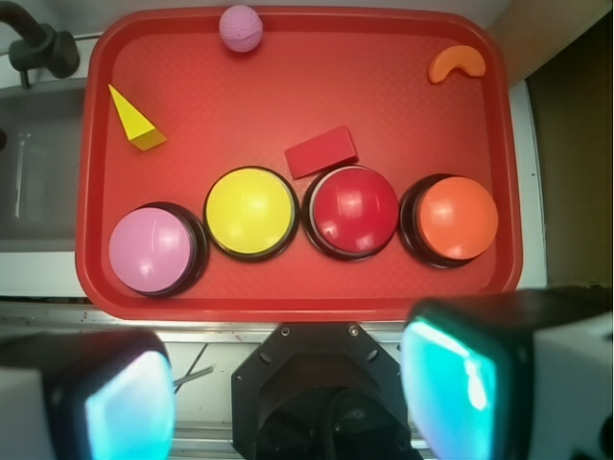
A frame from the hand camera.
lens-to-pixel <181, 49> distance ... 12.0 inches
depth at the pink ball located at <239, 27> ... 10.8 inches
the pink button located at <152, 249> distance to camera ... 10.0 inches
distance camera to pixel <216, 280> ... 11.3 inches
distance between the pink ball located at <239, 27> and the red button located at <353, 210> ... 7.6 inches
the red button located at <353, 210> or pixel <40, 192> in front ... the red button located at <353, 210>
